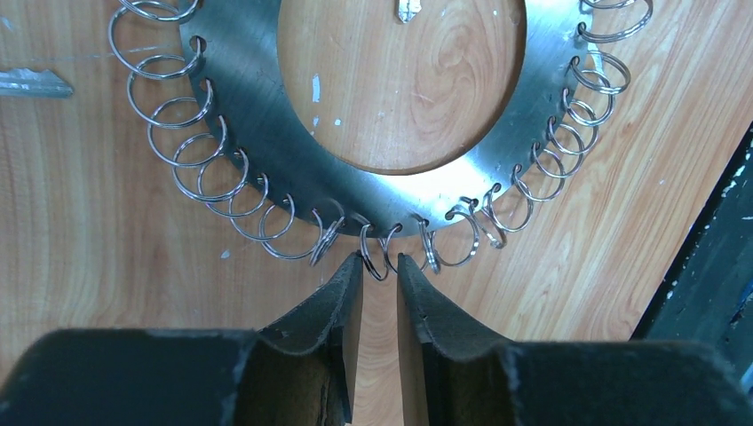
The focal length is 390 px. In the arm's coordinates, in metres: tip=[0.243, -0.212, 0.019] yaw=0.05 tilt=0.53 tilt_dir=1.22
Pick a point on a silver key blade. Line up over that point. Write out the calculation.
Silver key blade: pixel (29, 83)
Spot straight below the gripper: (373, 248)
Offset right in the image ≈ -0.100 m
Offset up in the image ≈ 0.066 m
Image right, in the arm's axes = (cos(yaw), sin(yaw)) = (cos(0.05), sin(0.05)) = (0.999, 0.050)
Image up, in the arm's axes = (-sin(yaw), cos(yaw)) = (-0.050, 0.999)
Move = offset right × image right + offset up × image up = -0.100 × (0.999, 0.050) + 0.066 × (-0.050, 0.999) = (-0.103, 0.061) m
Target = tip + move = (0.243, -0.212) + (-0.103, 0.061) = (0.140, -0.151) m
Distance to move = √((-0.103)² + 0.061²) = 0.120 m
Already lined up (within 0.02 m)? 0.120 ≥ 0.02, so no
